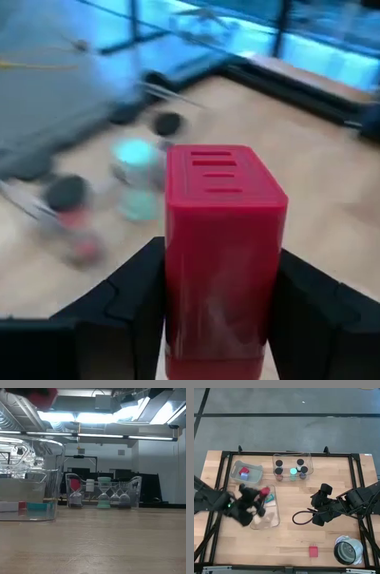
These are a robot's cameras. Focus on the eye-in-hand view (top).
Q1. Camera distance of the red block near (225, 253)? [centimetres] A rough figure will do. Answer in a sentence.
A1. The red block near (225, 253) lies at roughly 8 centimetres from the camera.

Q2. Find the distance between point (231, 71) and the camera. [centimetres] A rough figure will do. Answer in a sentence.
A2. The camera sees point (231, 71) at a depth of 75 centimetres.

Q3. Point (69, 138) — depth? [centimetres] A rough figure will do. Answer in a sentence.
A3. From where the picture was taken, point (69, 138) is about 55 centimetres away.

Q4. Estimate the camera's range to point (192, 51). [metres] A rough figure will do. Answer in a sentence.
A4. From the lens, point (192, 51) is about 3.05 metres away.

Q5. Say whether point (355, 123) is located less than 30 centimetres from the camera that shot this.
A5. no

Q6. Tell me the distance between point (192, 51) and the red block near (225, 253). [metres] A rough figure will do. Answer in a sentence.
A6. distance from point (192, 51) to the red block near (225, 253) is roughly 3.22 metres

